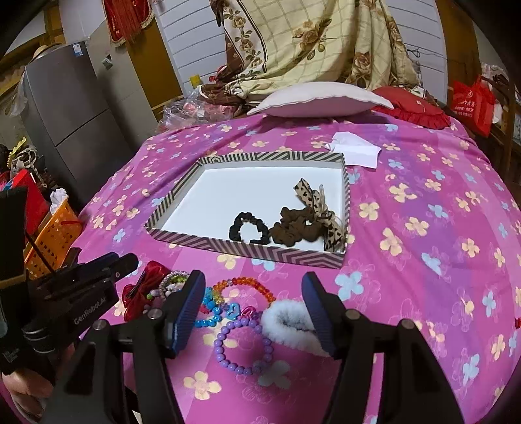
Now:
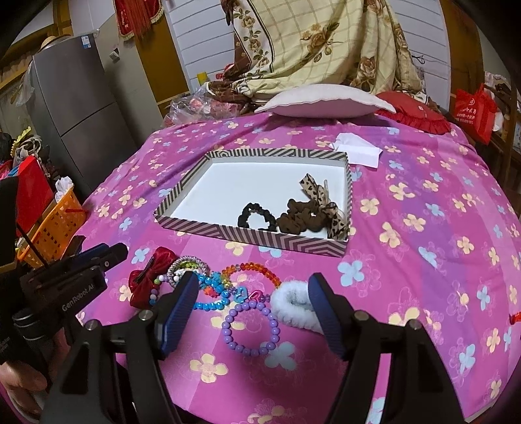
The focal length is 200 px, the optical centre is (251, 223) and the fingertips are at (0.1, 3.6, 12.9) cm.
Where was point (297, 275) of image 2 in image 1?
[291, 289]
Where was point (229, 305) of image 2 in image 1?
[221, 321]
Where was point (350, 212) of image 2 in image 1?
[347, 220]
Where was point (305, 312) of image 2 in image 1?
[298, 333]
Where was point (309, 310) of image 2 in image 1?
[301, 331]
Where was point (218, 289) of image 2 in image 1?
[209, 306]
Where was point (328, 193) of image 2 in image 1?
[324, 198]
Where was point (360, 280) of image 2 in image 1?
[359, 294]
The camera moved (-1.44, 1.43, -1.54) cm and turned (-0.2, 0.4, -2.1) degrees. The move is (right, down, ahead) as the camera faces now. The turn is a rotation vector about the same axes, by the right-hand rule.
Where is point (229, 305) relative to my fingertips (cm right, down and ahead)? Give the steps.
In image 1: (221, 321)
Lens distortion: too large to triangulate
Estimated depth ≈ 23.6 cm
Right of the camera ≈ -2.8 cm
Down from the camera ≈ 10.3 cm
From the fingertips = (right, down, depth) - fingertips = (-2.8, 10.3, 23.6) - (0.1, 3.6, 12.9) = (-2.9, 6.7, 10.7) cm
Between the fingers? no
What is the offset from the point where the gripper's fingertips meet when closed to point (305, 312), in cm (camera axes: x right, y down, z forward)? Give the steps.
In image 1: (298, 333)
Lens distortion: too large to triangulate
Estimated depth ≈ 16.8 cm
Right of the camera ≈ 5.1 cm
Down from the camera ≈ 8.3 cm
From the fingertips = (right, down, depth) - fingertips = (5.1, 8.3, 16.8) - (0.1, 3.6, 12.9) = (5.0, 4.7, 3.9) cm
Between the fingers? no
